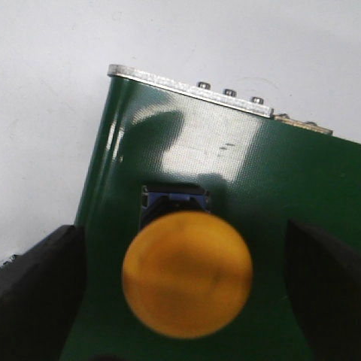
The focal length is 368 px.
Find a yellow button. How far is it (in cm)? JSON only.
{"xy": [186, 273], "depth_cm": 10.6}
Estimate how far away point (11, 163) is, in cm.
23.7
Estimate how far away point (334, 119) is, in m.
0.26
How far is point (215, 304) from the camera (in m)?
0.11
